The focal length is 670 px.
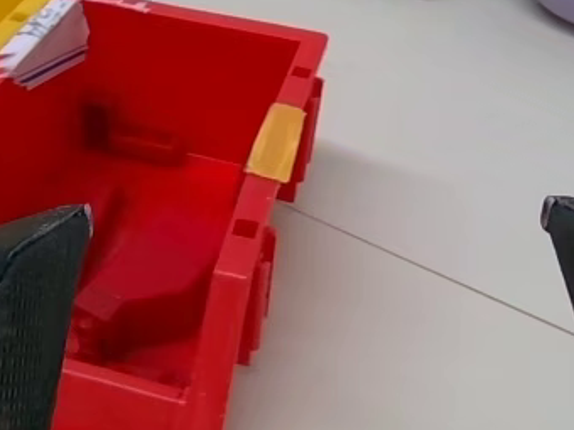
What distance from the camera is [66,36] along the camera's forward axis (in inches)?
10.82

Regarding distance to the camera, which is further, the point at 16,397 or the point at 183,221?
the point at 183,221

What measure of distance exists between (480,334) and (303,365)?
80 mm

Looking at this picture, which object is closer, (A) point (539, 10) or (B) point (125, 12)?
(B) point (125, 12)

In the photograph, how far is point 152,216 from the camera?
29.6 cm

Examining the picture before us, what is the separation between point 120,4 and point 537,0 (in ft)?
1.131

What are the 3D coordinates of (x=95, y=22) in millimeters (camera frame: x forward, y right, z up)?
(289, -86, 86)

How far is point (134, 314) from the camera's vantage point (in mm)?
241

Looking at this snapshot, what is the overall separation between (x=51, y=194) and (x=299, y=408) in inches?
5.66

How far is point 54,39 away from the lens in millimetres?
266

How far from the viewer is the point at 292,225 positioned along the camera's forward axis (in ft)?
1.027

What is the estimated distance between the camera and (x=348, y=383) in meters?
0.259

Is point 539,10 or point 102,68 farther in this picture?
point 539,10

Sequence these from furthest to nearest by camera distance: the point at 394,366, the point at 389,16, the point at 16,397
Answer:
the point at 389,16, the point at 394,366, the point at 16,397

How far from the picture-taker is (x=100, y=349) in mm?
237

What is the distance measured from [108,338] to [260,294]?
0.057 m

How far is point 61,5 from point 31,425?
235 millimetres

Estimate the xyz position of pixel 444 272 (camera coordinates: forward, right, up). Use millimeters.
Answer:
(310, 71, -26)

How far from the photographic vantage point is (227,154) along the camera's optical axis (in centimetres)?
32.4

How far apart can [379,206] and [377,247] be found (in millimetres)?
26

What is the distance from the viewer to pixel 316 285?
291 mm

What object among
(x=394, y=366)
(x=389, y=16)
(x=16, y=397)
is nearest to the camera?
(x=16, y=397)

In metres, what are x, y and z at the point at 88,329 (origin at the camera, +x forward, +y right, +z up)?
(0.233, -0.069, -0.040)
